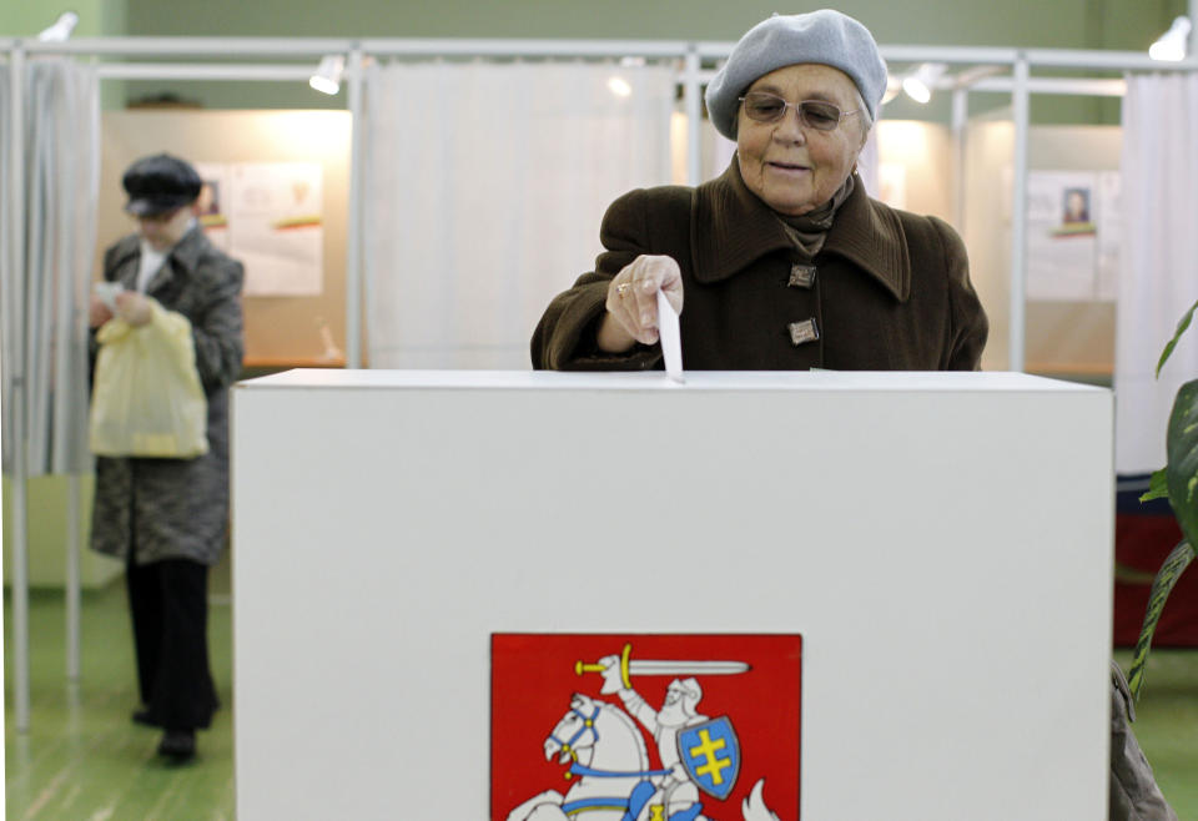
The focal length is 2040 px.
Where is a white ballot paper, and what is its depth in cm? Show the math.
Pixel: (670, 338)
Endpoints: (662, 291), (676, 381)
Apparent size = √((676 − 662)² + (381 − 291)²) = 91 px
Physical size ≈ 8.4 cm
Distance from the camera = focal length × physical size ÷ apparent size = 2040 × 8.4 ÷ 91 = 188.3 cm
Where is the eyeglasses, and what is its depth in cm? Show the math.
Pixel: (803, 109)
Endpoints: (740, 100), (859, 111)
Apparent size = √((859 − 740)² + (111 − 100)²) = 120 px
Physical size ≈ 14.5 cm
Distance from the camera = focal length × physical size ÷ apparent size = 2040 × 14.5 ÷ 120 = 246.5 cm
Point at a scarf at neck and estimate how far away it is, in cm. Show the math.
Pixel: (816, 221)
Endpoints: (795, 246), (852, 175)
Apparent size = √((852 − 795)² + (246 − 175)²) = 91 px
Physical size ≈ 11.4 cm
Distance from the camera = focal length × physical size ÷ apparent size = 2040 × 11.4 ÷ 91 = 255.6 cm
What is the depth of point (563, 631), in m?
1.728
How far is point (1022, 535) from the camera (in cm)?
173.3
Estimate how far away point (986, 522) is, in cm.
173.2
